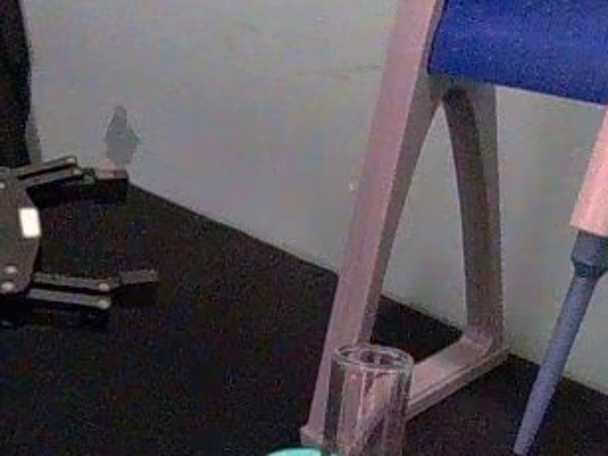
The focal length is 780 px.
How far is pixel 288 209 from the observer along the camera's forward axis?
676 mm

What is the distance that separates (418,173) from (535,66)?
0.228 metres

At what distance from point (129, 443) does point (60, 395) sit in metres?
0.069

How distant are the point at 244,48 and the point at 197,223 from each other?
0.571 ft

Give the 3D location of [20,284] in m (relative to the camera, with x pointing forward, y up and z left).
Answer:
(0.341, -0.025, 0.126)

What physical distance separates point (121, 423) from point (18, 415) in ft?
0.204

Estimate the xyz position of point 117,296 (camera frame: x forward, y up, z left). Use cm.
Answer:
(35.9, -3.2, 8.7)

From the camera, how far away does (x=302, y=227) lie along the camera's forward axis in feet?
2.193

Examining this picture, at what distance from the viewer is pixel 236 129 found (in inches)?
27.55

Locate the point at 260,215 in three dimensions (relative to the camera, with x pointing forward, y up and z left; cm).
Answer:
(70.6, 1.1, 4.0)

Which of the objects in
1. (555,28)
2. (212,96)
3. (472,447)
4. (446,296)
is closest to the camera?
(555,28)

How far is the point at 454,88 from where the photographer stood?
0.407 meters

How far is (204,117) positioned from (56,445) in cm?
38.1

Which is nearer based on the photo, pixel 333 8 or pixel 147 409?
pixel 147 409

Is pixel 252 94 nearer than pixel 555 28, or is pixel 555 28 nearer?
pixel 555 28

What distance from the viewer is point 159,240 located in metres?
0.698

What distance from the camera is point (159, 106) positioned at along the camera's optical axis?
77.6 cm

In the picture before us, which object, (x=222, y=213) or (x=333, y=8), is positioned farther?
(x=222, y=213)

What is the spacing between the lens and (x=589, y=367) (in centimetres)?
49.4

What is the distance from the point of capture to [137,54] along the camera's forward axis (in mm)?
779

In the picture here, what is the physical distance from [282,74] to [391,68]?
0.875 ft

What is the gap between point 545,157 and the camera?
1.588 ft

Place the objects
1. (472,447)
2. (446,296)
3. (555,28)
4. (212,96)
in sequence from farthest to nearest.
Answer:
(212,96)
(446,296)
(472,447)
(555,28)
